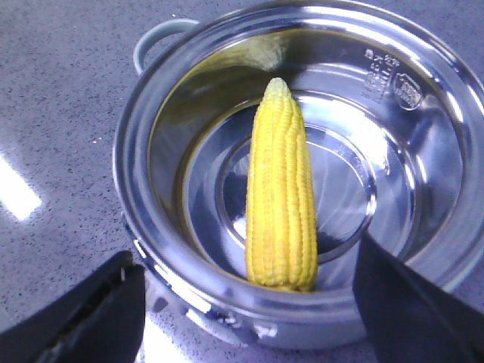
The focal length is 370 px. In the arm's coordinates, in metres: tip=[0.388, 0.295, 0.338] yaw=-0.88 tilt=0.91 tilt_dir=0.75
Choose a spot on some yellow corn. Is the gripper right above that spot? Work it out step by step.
Yellow corn: at (281, 247)
Where the gripper would land: (261, 320)
Offset right in the picture ≈ 0.012 m
Offset up in the picture ≈ 0.042 m
Picture right, in the arm's axes = (cos(yaw), sin(yaw)) = (cos(-0.88), sin(-0.88)) = (0.637, -0.771)
Picture up, in the arm's axes = (-sin(yaw), cos(yaw)) = (0.771, 0.637)
Move = offset right × picture right + offset up × picture up = 0.012 × (0.637, -0.771) + 0.042 × (0.771, 0.637) = (0.040, 0.018) m
Goal = tip + move = (0.388, 0.295) + (0.040, 0.018) = (0.428, 0.313) m
Distance to move = √(0.040² + 0.018²) = 0.044 m
Lined up (within 0.02 m)? 0.044 ≥ 0.02, so no
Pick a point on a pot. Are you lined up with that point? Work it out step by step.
Pot: at (390, 101)
Where the gripper would land: (261, 320)
Offset right in the picture ≈ 0.105 m
Offset up in the picture ≈ 0.165 m
Picture right, in the arm's axes = (cos(yaw), sin(yaw)) = (cos(-0.88), sin(-0.88)) = (0.637, -0.771)
Picture up, in the arm's axes = (-sin(yaw), cos(yaw)) = (0.771, 0.637)
Move = offset right × picture right + offset up × picture up = 0.105 × (0.637, -0.771) + 0.165 × (0.771, 0.637) = (0.194, 0.024) m
Goal = tip + move = (0.388, 0.295) + (0.194, 0.024) = (0.582, 0.319) m
Distance to move = √(0.194² + 0.024²) = 0.195 m
Lined up (within 0.02 m)? 0.195 ≥ 0.02, so no
